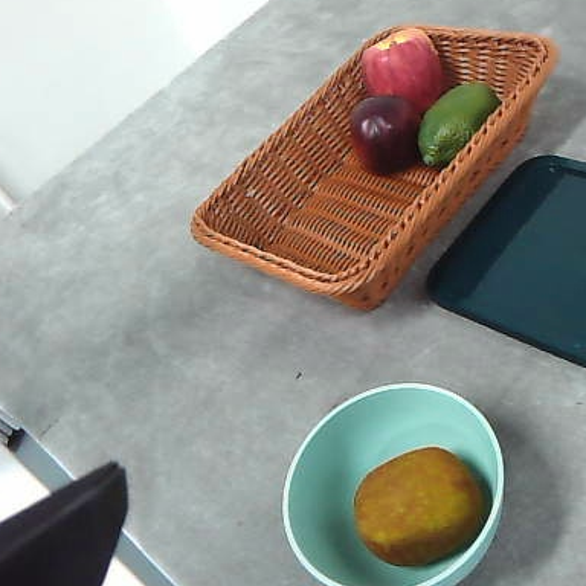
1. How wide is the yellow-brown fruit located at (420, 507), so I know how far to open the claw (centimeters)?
7.0 centimeters
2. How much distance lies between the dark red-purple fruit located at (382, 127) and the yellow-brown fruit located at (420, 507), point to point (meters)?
0.319 meters
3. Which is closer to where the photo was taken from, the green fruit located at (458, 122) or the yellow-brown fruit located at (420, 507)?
The yellow-brown fruit
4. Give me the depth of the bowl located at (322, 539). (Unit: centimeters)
38.1 centimeters
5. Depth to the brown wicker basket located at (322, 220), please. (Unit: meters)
0.587 meters
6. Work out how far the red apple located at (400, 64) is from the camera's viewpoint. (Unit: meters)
0.578 meters
